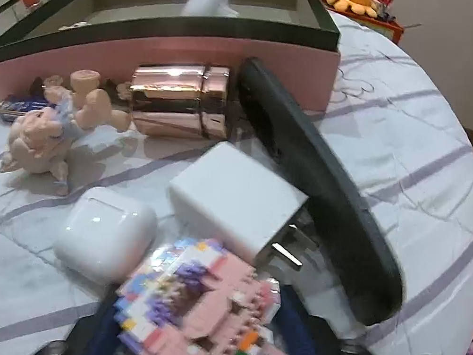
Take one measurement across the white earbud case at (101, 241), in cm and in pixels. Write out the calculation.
Physical span ≈ 4.1 cm
Endpoints: (79, 274), (132, 197)
Apparent span = sqrt((132 - 79)^2 + (274 - 197)^2) = 93 px
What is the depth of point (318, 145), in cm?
10.4
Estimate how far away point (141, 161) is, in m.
0.158
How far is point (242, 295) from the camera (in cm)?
9.5
